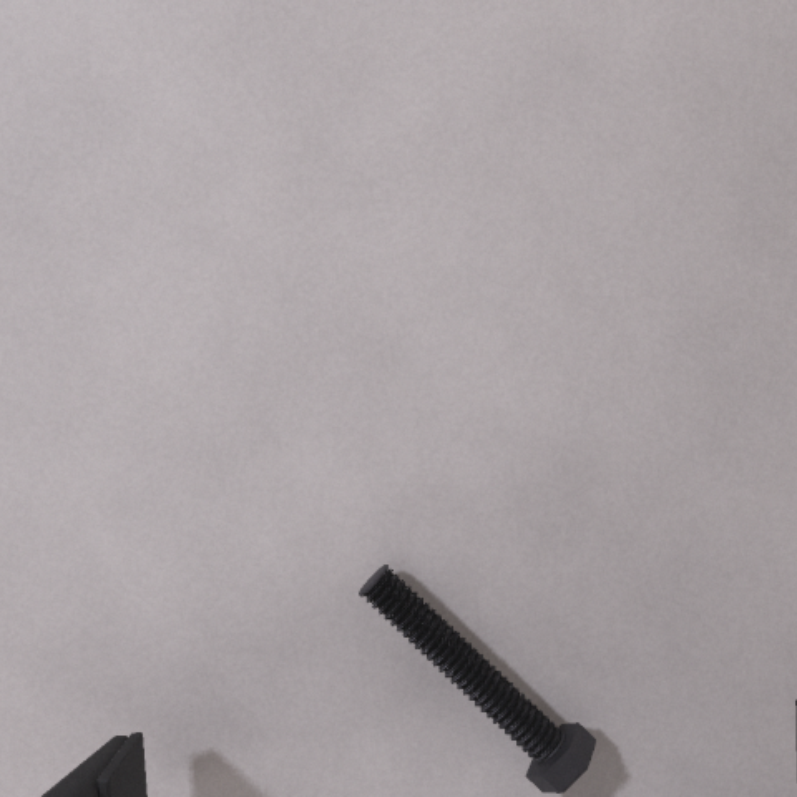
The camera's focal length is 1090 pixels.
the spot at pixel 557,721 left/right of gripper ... right
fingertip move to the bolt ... 0.2 cm right / 0.8 cm up / 0.4 cm forward
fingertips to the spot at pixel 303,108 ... 2.4 cm left / 8.8 cm up / 1.3 cm forward
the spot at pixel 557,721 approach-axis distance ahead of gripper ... 1.2 cm
